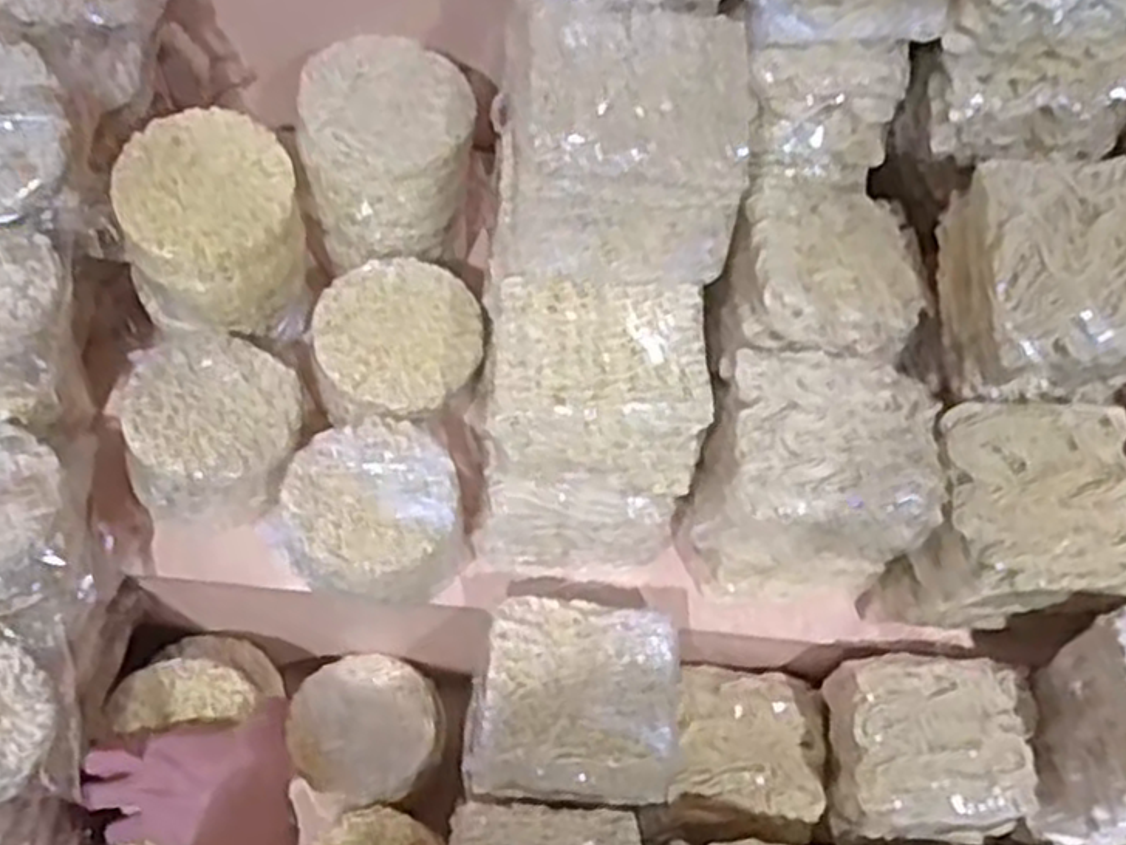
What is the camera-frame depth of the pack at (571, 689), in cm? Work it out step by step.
Opposite edges: (469, 706), (679, 706)
Real size across the line of sight ~ 13.4 cm
Size in pixels = 679 - 469 = 210 px
Focal length ~ 1110 px
Distance = focal length * real size / size in pixels = 1110 * 13.4 / 210 = 70.8 cm
